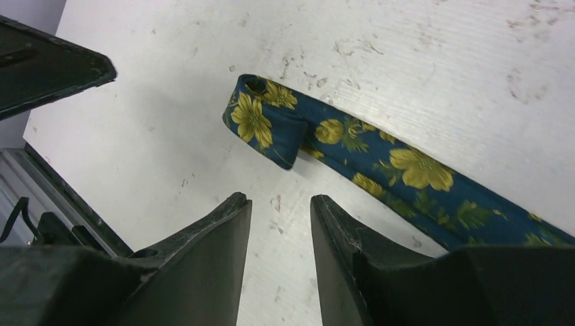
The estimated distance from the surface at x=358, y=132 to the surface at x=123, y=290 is 20.1 cm.
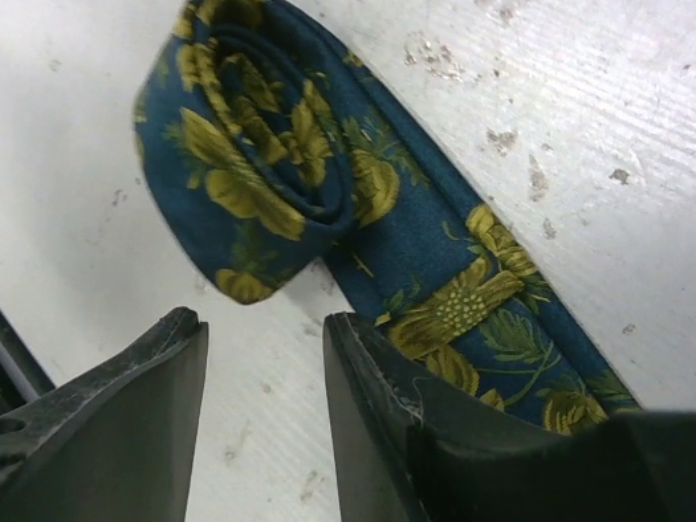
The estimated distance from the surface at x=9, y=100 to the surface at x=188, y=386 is 25.3 cm.
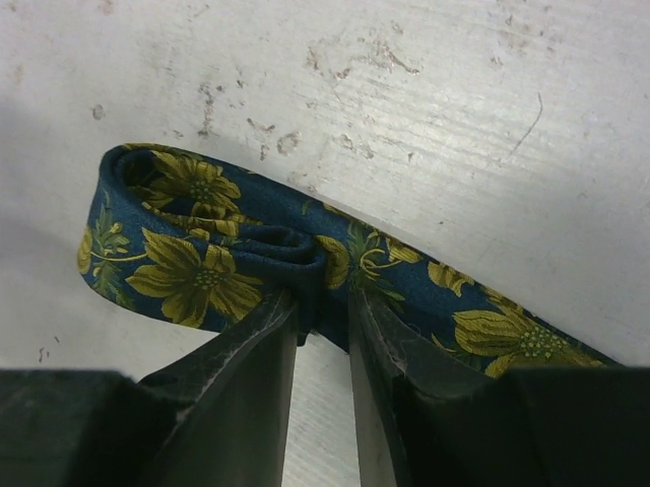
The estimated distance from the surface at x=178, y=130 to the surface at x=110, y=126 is 3.9 cm.
